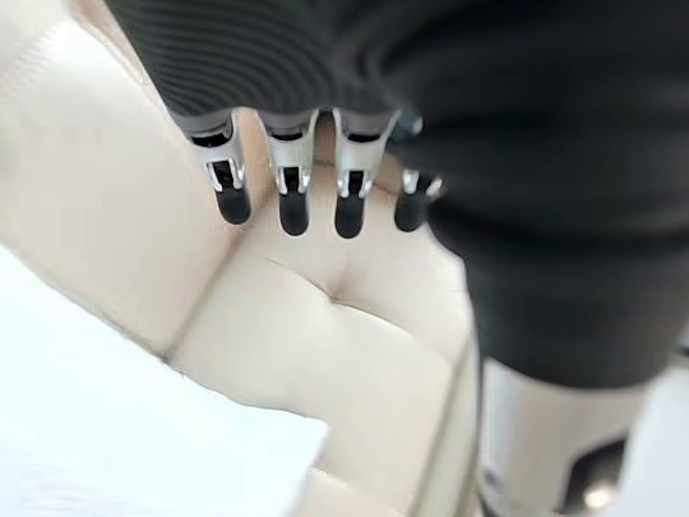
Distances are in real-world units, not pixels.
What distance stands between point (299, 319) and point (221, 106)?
17.78 inches

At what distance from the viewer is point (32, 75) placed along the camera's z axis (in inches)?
13.28

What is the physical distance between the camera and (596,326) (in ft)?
0.17

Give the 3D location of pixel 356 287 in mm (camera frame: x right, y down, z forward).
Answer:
(16, 43, 558)

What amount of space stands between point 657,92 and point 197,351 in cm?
51.8

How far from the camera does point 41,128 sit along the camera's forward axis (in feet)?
1.14

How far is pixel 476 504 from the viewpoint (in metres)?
0.45

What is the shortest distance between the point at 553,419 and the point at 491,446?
0.039 ft

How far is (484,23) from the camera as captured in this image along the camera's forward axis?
44 millimetres

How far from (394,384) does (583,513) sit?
1.536 feet

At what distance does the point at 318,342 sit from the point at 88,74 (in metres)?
0.36

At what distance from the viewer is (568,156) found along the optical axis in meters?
0.04

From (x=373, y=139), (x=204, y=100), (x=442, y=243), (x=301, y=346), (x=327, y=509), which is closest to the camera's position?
(x=442, y=243)

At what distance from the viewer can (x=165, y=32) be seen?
0.07 m

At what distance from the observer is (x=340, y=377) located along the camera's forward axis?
501 mm

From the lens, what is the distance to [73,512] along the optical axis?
0.22 m

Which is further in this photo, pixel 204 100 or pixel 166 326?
pixel 166 326

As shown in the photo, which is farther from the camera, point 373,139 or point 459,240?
point 373,139

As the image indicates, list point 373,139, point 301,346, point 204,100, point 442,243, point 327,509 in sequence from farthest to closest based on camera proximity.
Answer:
point 301,346, point 327,509, point 373,139, point 204,100, point 442,243

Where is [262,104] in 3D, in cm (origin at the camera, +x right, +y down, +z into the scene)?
(-1.7, -3.1, 8.3)

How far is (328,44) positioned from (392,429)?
1.640 feet

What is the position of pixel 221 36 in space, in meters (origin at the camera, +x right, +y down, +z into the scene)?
(-0.019, -0.034, 0.065)

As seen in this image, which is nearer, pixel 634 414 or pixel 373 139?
pixel 634 414
